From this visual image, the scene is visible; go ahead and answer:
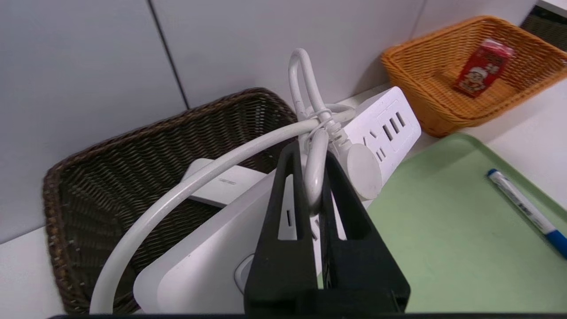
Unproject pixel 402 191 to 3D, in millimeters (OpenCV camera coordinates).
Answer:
(180, 46, 429)

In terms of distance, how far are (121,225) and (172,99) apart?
0.18 meters

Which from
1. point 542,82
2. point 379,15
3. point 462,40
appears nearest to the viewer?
point 379,15

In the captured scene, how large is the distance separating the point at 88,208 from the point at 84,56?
0.597 ft

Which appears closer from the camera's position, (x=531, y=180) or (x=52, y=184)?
(x=52, y=184)

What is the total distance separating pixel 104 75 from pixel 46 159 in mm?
131

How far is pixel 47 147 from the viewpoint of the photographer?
31.9 centimetres

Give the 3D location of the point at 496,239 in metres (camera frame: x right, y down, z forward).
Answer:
(0.292, 0.106, 0.386)

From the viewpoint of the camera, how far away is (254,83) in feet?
1.33

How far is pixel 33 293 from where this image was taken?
0.35 m

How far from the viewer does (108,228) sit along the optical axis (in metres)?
0.36

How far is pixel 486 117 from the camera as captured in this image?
0.40m

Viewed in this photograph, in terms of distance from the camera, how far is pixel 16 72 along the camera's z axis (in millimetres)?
254

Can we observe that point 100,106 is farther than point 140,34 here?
Yes

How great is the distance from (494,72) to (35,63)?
2.093ft

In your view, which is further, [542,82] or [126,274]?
[542,82]

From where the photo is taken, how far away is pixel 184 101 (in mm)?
370

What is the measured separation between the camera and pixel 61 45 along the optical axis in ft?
0.84

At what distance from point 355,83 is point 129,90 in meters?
0.38

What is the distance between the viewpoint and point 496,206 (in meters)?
0.41

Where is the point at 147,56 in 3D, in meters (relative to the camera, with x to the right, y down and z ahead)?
(-0.144, -0.112, 0.301)

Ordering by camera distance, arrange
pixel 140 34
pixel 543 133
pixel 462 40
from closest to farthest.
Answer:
pixel 140 34, pixel 543 133, pixel 462 40

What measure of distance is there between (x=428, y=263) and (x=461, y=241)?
0.202 ft
